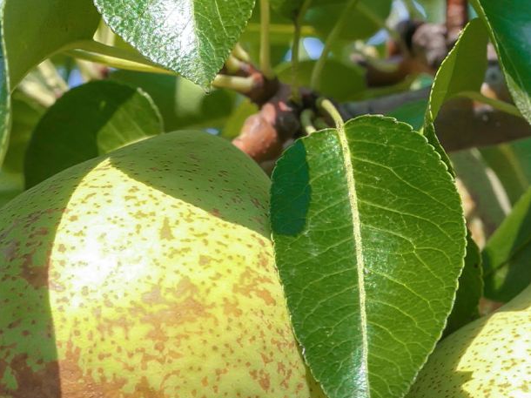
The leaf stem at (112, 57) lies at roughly 33.4 cm from the camera.
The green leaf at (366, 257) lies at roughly 28.2 cm from the camera.
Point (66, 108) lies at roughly 36.5 cm from the camera.
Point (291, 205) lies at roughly 28.9 cm from the camera.
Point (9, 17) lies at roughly 27.2 cm from the camera.
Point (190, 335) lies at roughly 26.8 cm from the camera.
